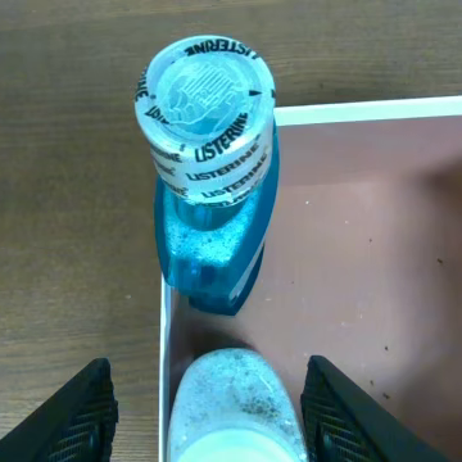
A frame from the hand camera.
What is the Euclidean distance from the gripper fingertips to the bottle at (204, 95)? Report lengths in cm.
6.4 cm
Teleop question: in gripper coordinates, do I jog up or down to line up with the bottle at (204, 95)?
up
